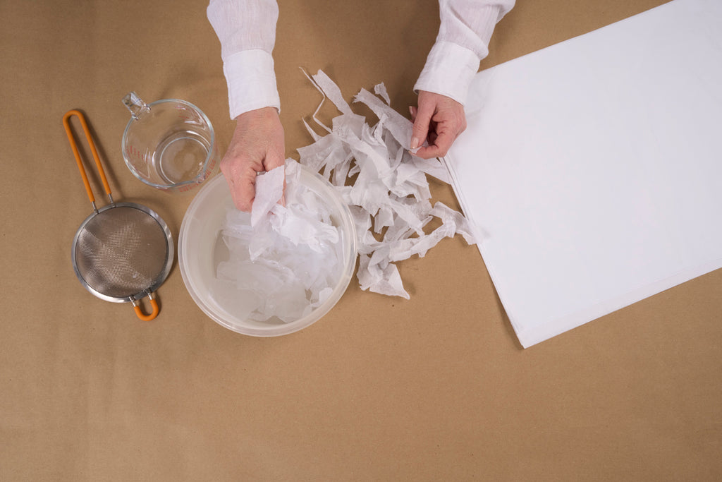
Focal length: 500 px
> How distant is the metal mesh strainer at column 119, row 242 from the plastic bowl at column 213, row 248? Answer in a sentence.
That's roughly 14.7 cm.
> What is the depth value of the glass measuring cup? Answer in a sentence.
The depth is 75.8 cm.
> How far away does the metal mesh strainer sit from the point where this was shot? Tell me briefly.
73.7 cm.
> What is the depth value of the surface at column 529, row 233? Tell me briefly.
73.7 cm.
